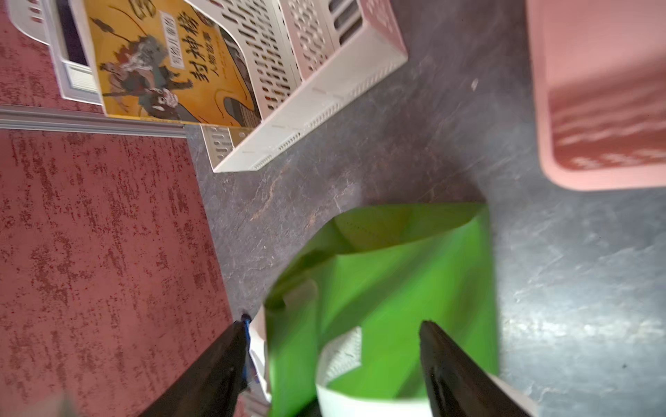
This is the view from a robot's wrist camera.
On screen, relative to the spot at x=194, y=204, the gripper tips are lower.
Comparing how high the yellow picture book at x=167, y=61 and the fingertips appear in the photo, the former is higher.
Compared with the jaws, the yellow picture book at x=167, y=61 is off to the left.
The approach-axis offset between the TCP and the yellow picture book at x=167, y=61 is 0.21 m.
